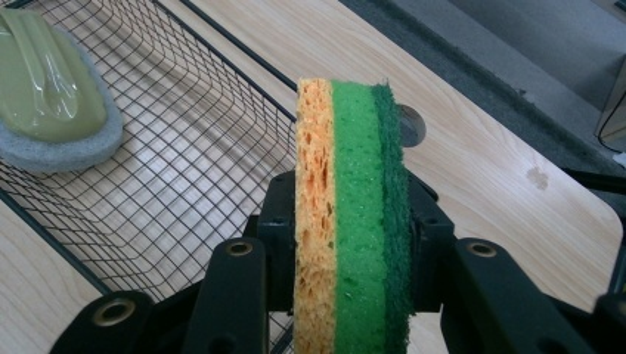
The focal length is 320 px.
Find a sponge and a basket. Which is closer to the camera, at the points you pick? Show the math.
Sponge: at (353, 260), depth: about 7.0 cm
Basket: at (136, 216), depth: about 24.3 cm
Compare the depths: 7.0 < 24.3
Answer: sponge
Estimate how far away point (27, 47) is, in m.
0.212
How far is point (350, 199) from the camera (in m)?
0.074
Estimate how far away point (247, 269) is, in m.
0.064
